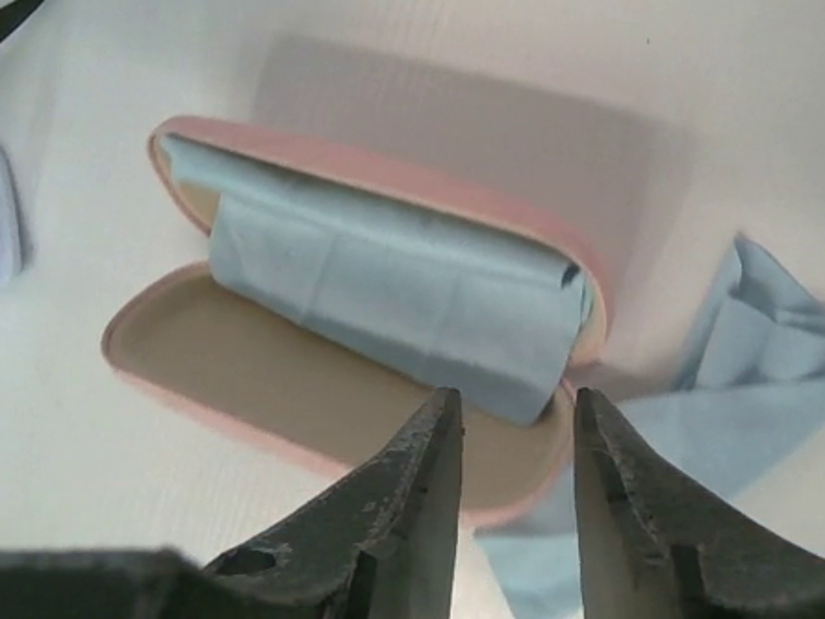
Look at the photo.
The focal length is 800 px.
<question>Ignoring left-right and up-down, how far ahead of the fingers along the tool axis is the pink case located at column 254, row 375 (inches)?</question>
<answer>about 2.4in</answer>
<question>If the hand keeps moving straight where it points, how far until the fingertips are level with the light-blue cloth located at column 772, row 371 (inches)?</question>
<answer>about 1.9in</answer>
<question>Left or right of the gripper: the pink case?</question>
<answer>left</answer>
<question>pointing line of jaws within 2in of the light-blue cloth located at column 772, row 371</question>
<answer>nope</answer>
